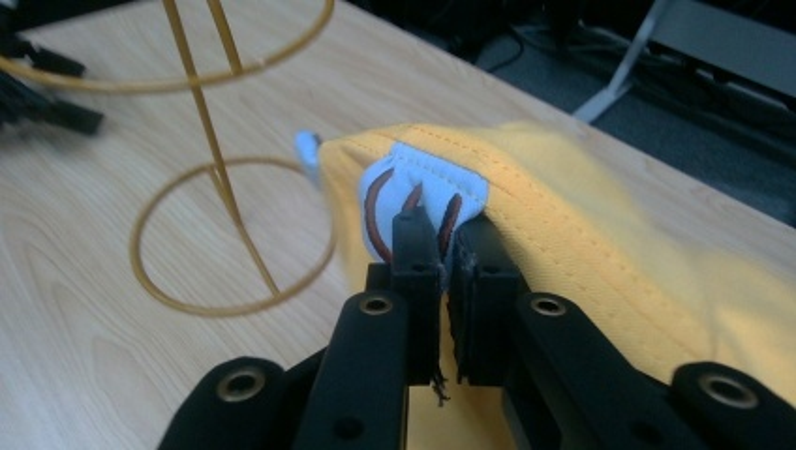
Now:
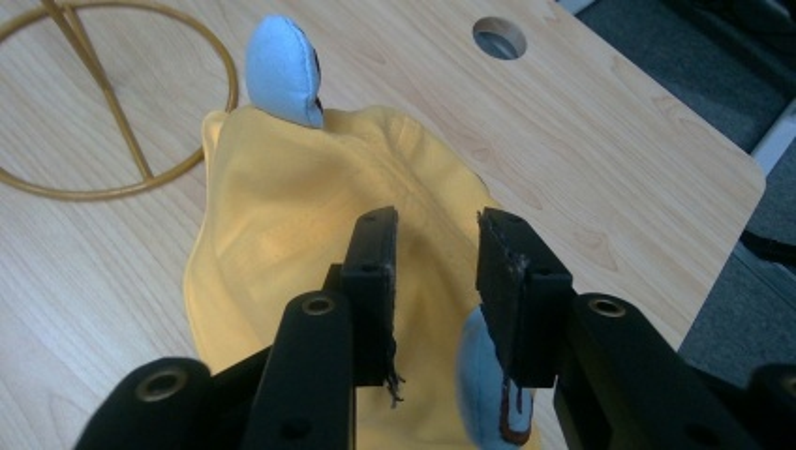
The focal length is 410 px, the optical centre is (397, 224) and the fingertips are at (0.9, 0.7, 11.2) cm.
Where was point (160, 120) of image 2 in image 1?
[281, 246]
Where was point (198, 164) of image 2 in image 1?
[314, 278]
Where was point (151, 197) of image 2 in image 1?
[279, 310]
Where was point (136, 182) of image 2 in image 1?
[266, 297]
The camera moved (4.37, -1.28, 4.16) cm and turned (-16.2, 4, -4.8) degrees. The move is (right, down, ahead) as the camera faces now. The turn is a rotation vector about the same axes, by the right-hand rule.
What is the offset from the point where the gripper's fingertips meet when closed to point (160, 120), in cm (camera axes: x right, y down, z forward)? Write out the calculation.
Same point in image 1: (281, 246)
Lens distortion: small
Corrected for the turn = (281, 246) rotated by (16.2, -4, 4.8) degrees = (249, 116)
Shift in x = 249 - 160 = 89 px
Pixels from centre = 249 - 397 = -148 px
Depth = (focal length * move right - pixels from centre * move ahead) / shift = (410 * 4.37 - (-148) * 4.16) / 89 = (1791.7 - (-615.68)) / 89 = 2407.38 / 89 = 27.0 cm
Right of the camera = (x - centre x) * depth / focal length = (160 - 397) * 27.0 / 410 = -15.6 cm
Down from the camera = (y - centre y) * depth / focal length = (120 - 224) * 27.0 / 410 = -6.8 cm
From the fingertips = (right, down, depth) - fingertips = (-15.6, -6.8, 27.0) - (0.9, 0.7, 11.2) = (-16.5, -7.5, 15.8) cm
Between the fingers? no
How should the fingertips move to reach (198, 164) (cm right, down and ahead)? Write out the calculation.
Same point in image 1: (314, 278)
Lens distortion: small
Corrected for the turn = (314, 278) rotated by (16.2, -4, 4.8) degrees = (284, 153)
Shift in x = 284 - 198 = 86 px
Pixels from centre = 284 - 397 = -113 px
Depth = (focal length * move right - pixels from centre * move ahead) / shift = (410 * 4.37 - (-113) * 4.16) / 86 = (1791.7 - (-470.08)) / 86 = 2261.78 / 86 = 26.3 cm
Right of the camera = (x - centre x) * depth / focal length = (198 - 397) * 26.3 / 410 = -12.8 cm
Down from the camera = (y - centre y) * depth / focal length = (164 - 224) * 26.3 / 410 = -3.8 cm
From the fingertips = (right, down, depth) - fingertips = (-12.8, -3.8, 26.3) - (0.9, 0.7, 11.2) = (-13.7, -4.5, 15.1) cm
Between the fingers? no
